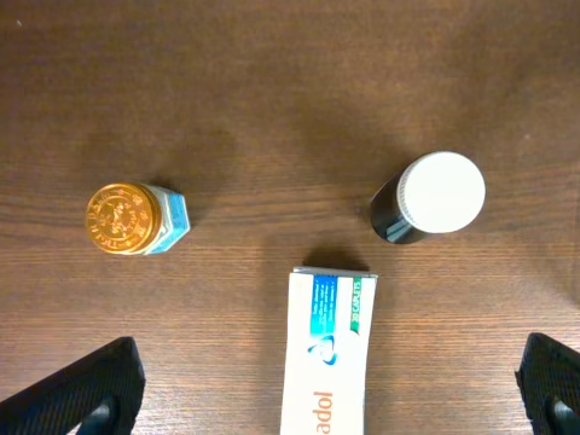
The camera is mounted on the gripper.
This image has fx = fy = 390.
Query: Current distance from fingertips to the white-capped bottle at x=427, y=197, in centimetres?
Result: Estimated at 7.1 cm.
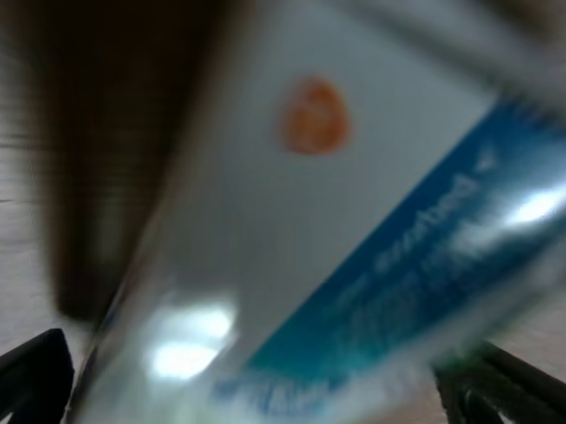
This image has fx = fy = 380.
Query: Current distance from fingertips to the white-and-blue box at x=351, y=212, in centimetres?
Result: Estimated at 4.4 cm.
